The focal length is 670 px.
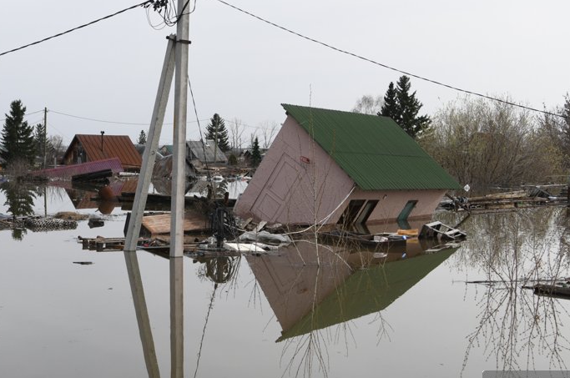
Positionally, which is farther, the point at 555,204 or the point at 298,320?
the point at 555,204

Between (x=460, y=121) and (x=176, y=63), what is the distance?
45.3 metres

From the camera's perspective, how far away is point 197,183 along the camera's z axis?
5694cm

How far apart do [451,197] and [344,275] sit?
939 inches

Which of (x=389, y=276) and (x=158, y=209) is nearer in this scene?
(x=389, y=276)

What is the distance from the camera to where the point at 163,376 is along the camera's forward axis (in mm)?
6809

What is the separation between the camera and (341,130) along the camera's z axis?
24749 mm

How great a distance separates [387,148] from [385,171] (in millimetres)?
3112

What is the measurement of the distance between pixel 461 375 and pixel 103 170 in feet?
175

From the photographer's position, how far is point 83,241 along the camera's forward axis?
56.5 ft

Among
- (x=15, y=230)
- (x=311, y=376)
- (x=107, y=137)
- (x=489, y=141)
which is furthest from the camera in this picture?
(x=107, y=137)

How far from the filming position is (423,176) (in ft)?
85.2

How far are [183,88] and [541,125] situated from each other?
61.5 metres

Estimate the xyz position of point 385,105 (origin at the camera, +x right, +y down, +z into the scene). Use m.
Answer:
(9.57, -7.91, 63.78)

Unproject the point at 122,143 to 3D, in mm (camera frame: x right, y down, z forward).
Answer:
(-17312, -4793, 71301)

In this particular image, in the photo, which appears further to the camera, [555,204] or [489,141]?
[489,141]

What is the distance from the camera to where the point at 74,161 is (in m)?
70.9

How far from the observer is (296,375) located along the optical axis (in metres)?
7.08

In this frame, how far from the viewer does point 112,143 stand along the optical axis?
70605 mm

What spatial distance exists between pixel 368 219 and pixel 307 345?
51.7 feet

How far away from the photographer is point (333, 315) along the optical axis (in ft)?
32.5

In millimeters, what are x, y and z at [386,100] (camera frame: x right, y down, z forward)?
(9630, -8368, 63661)

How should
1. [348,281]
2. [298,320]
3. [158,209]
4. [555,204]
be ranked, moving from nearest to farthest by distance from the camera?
1. [298,320]
2. [348,281]
3. [158,209]
4. [555,204]
